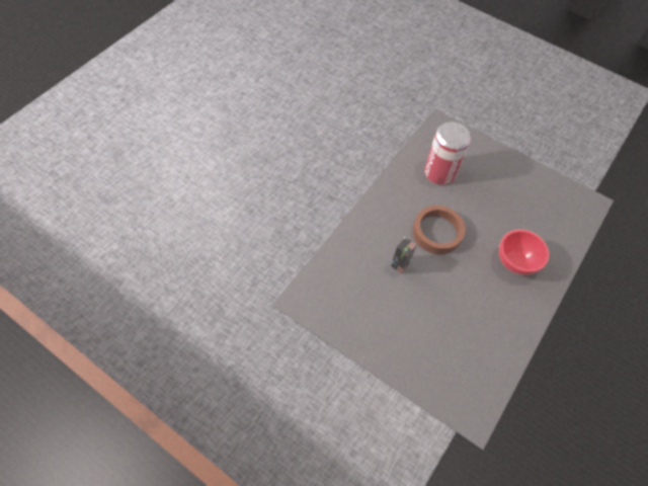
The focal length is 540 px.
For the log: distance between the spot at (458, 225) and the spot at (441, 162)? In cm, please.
12.5cm
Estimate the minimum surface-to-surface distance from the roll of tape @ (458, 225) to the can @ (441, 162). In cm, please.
6.5cm
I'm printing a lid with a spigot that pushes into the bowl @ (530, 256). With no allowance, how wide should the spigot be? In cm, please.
7.9cm
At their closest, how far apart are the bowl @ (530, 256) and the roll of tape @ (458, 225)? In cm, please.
6.6cm
